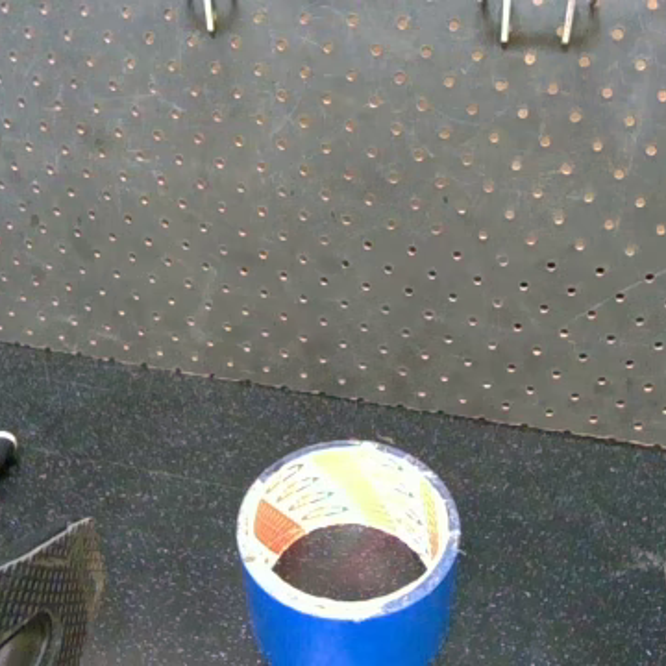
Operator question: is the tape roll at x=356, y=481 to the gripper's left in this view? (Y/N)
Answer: Y
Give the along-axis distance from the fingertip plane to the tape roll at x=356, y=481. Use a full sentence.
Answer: The approach depth from the fingertips to the tape roll at x=356, y=481 is about 149 mm.
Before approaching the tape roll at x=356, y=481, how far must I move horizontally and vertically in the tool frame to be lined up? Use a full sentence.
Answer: It's 18 mm to the left and 123 mm down in the gripper's frame.
